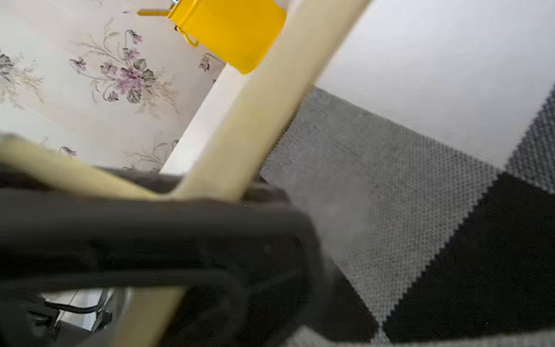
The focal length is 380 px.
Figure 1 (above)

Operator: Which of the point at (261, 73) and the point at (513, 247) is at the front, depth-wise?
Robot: point at (261, 73)
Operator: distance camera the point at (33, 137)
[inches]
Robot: 22.3
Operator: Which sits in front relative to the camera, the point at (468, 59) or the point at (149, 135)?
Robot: point at (468, 59)
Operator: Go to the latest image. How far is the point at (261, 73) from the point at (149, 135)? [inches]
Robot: 24.3
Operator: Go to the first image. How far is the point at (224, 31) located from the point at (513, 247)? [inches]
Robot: 14.7
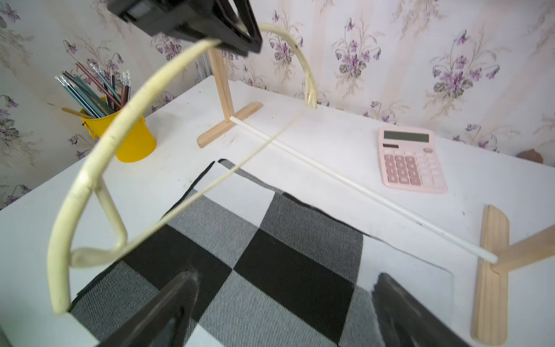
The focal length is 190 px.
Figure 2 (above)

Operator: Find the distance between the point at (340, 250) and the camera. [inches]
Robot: 12.4
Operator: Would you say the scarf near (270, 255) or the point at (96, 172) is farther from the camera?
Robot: scarf near (270, 255)
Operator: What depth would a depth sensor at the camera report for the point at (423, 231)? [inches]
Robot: 13.4
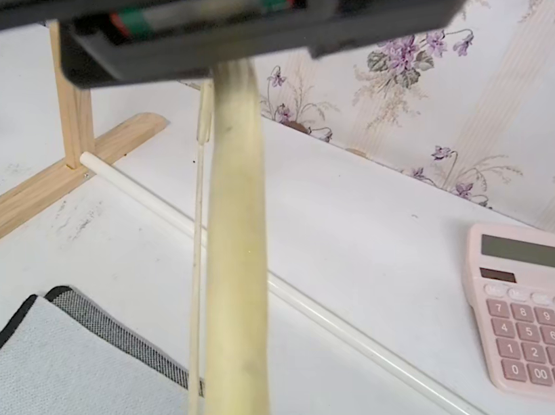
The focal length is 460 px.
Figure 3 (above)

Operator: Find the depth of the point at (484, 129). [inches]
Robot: 21.5
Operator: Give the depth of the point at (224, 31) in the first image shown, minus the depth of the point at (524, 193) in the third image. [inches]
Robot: -5.2
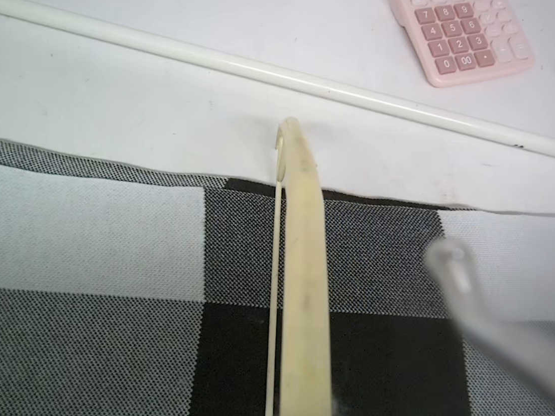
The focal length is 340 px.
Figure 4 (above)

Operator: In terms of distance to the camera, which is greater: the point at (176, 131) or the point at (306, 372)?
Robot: point at (176, 131)
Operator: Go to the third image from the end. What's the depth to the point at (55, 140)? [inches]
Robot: 18.6
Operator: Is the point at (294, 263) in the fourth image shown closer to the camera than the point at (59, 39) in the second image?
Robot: yes
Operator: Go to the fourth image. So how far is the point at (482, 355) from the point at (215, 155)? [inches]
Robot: 9.2
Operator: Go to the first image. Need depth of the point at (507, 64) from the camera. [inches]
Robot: 7.0
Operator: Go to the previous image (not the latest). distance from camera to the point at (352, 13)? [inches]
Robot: 3.1
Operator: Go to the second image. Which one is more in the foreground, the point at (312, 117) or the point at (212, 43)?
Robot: point at (212, 43)
